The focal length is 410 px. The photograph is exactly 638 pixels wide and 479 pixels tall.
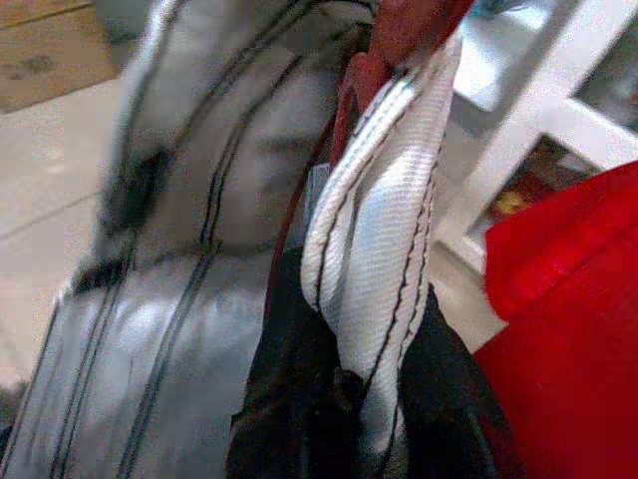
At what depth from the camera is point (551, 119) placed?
630 millimetres

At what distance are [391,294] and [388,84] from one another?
0.100 feet

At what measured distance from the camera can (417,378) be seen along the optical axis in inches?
2.41

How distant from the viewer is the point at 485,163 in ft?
2.450

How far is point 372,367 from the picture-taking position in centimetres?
5.8

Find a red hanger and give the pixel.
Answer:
[398,39]

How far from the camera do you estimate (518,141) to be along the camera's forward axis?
685 mm

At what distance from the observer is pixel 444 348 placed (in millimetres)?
63

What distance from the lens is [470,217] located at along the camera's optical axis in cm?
84.7

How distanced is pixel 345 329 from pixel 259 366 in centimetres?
1.3

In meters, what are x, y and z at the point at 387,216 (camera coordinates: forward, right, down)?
(0.057, 0.010, -0.003)

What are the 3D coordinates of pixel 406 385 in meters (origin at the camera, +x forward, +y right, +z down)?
(0.062, 0.013, 0.023)

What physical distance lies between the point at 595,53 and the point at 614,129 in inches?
4.49

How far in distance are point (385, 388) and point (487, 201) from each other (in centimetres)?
81.2

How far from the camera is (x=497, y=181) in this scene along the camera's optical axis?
2.488ft
